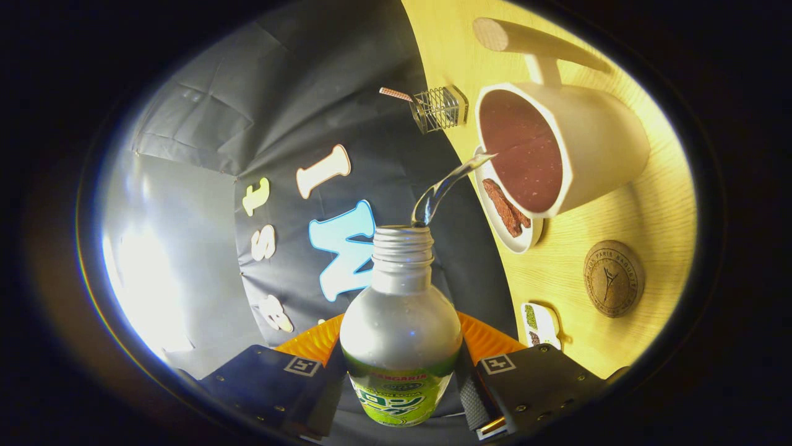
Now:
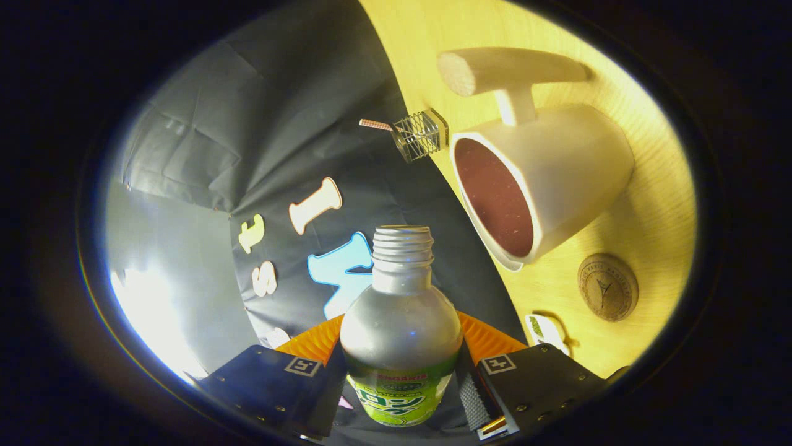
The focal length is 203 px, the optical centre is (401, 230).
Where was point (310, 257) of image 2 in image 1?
[312, 223]
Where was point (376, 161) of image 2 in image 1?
[390, 133]
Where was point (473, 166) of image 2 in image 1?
[498, 124]
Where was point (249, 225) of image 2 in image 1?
[254, 189]
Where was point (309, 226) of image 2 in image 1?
[315, 191]
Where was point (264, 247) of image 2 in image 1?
[267, 210]
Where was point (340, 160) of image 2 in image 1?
[353, 130]
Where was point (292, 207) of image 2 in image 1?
[299, 171]
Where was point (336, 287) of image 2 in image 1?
[335, 254]
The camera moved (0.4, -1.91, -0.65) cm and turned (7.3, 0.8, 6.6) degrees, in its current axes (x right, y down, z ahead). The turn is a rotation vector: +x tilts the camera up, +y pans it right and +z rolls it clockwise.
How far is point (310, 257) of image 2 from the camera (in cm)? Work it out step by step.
Match in image 1: (312, 223)
Lens distortion: small
Without the rotation = (312, 223) rotated by (-7.3, -0.8, -6.6) degrees = (309, 260)
Disparity in y = 260 - 257 = 3 px, too small to triangulate
Depth by eye: about 74.1 cm
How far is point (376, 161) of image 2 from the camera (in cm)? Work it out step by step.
Match in image 1: (390, 133)
Lens distortion: too large to triangulate
Depth by eye: about 75.0 cm
